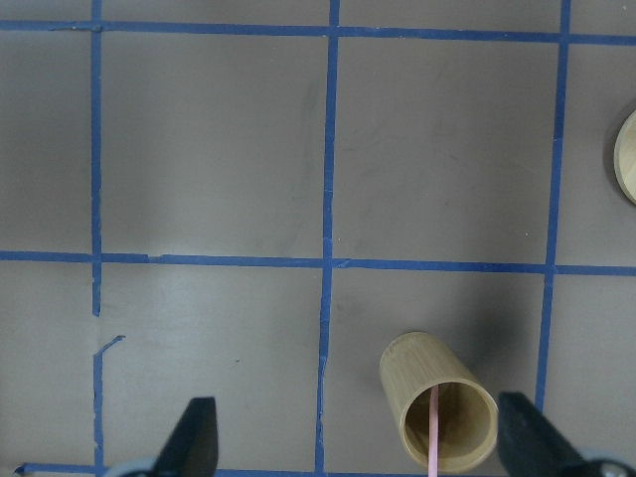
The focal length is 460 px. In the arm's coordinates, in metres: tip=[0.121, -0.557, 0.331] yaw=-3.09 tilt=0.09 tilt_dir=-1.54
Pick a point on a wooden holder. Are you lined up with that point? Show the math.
Wooden holder: at (415, 363)
Spot straight below the gripper: (332, 285)
Gap right in the image ~ 0.072 m
Gap up in the image ~ -0.063 m
Image right, in the arm's axes = (cos(yaw), sin(yaw)) = (cos(-3.09), sin(-3.09)) = (-0.999, -0.052)
Image up, in the arm's axes = (-sin(yaw), cos(yaw)) = (0.052, -0.999)
Move = gap right * image right + gap up * image up = 0.072 * (-0.999, -0.052) + (-0.063) * (0.052, -0.999) = (-0.075, 0.059) m
Goal = tip + move = (0.121, -0.557) + (-0.075, 0.059) = (0.046, -0.498) m
Distance to move = sqrt((-0.075)**2 + 0.059**2) = 0.095 m
Lined up (within 0.02 m)? 0.095 >= 0.02, so no
